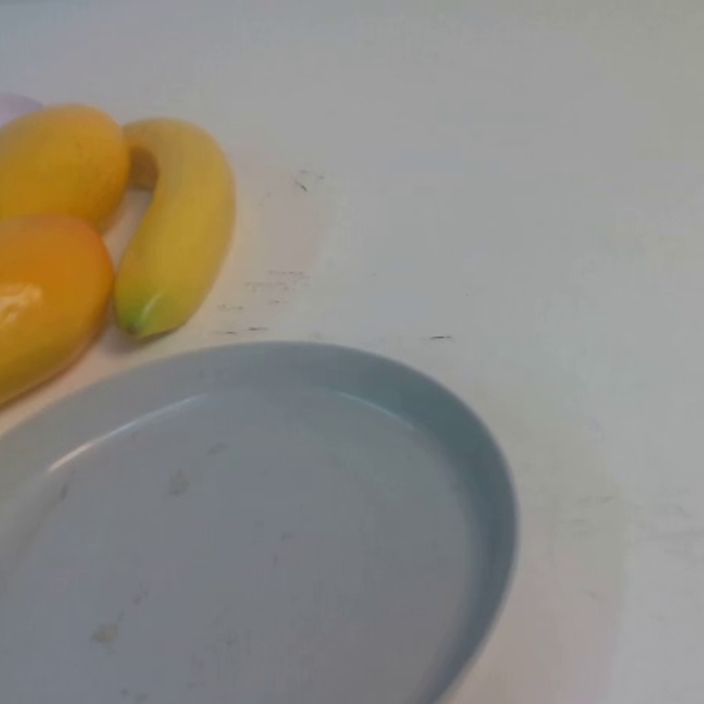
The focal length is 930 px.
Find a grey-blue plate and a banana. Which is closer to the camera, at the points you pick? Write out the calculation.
Grey-blue plate: pixel (494, 511), depth: about 27.7 cm
Banana: pixel (182, 224), depth: about 37.5 cm
Compare the depths: 27.7 < 37.5
Closer to the camera: grey-blue plate
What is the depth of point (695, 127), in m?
0.47
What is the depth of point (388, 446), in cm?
30.7
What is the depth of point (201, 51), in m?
0.58
